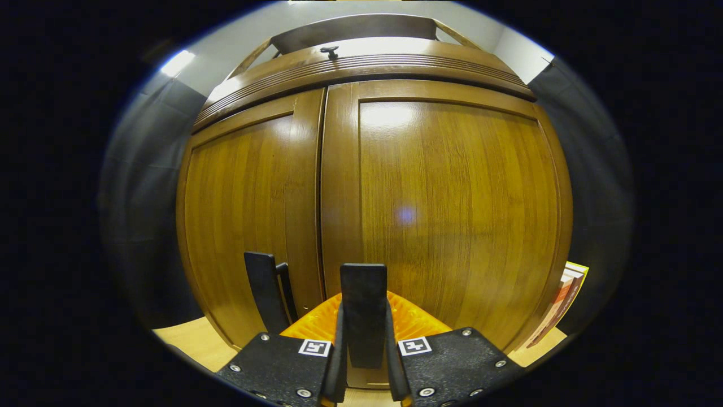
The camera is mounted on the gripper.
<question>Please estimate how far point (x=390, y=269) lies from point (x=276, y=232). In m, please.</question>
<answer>Approximately 0.116 metres.</answer>
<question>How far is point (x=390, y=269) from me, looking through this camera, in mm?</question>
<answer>Approximately 149 millimetres.</answer>
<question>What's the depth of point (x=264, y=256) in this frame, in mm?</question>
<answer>Approximately 123 millimetres.</answer>
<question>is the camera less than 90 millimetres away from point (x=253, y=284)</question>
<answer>No.</answer>
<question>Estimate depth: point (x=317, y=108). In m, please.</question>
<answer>Approximately 0.164 metres.</answer>
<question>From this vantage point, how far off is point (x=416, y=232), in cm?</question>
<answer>Approximately 14.6 centimetres.</answer>
